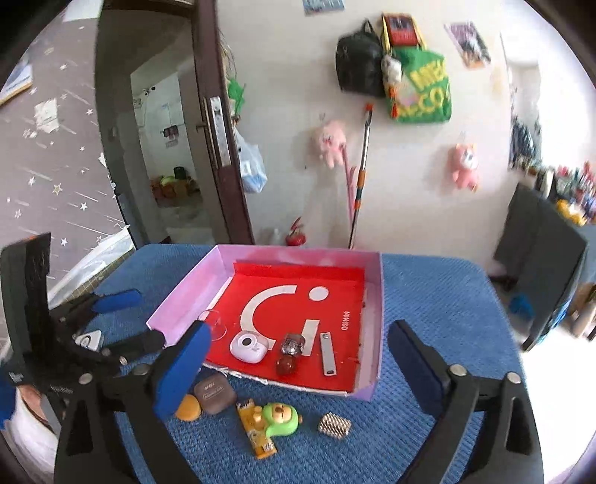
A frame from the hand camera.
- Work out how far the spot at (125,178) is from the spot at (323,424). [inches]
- Around 95.3 in
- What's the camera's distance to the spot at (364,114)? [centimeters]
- Around 93.5 cm
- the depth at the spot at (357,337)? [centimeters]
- Around 29.4 cm
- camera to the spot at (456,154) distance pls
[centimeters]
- Around 84.0 cm
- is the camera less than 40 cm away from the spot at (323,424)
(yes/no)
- Yes
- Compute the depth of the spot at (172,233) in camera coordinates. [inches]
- Around 100.9 in
